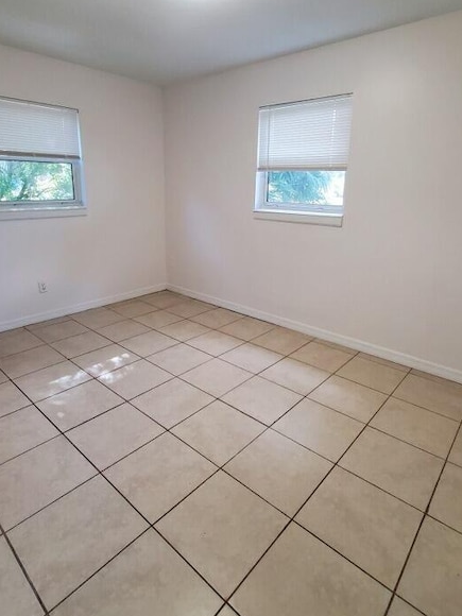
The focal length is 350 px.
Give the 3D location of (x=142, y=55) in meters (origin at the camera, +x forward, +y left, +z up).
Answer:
(2.75, 0.75, 2.14)

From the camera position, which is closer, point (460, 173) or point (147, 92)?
point (460, 173)

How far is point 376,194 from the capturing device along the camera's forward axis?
252 centimetres

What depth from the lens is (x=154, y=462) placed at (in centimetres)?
181

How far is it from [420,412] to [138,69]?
3.64 meters

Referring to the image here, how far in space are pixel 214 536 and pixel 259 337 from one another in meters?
1.86

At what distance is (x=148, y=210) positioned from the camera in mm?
4000

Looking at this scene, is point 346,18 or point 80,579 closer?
point 80,579

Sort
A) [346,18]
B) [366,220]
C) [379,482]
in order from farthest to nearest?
[366,220] > [346,18] > [379,482]

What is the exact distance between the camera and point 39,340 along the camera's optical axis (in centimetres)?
305

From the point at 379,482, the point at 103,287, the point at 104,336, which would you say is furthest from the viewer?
the point at 103,287

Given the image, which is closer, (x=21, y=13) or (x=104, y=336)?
(x=21, y=13)

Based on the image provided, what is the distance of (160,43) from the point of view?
2472 millimetres

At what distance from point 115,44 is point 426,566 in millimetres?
3576

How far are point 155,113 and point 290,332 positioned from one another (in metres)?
2.81

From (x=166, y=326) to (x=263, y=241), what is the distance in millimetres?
1230

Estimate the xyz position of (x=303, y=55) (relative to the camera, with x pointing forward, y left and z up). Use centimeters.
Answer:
(260, -58, 203)

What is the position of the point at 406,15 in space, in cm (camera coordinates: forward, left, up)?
(199, -109, 183)

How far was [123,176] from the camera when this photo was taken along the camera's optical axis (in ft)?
12.0

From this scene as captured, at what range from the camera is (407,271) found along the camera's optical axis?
8.32ft

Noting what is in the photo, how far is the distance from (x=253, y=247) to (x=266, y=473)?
7.03 ft

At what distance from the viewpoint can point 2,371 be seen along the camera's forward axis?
8.43 feet

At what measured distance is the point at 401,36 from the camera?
2141mm
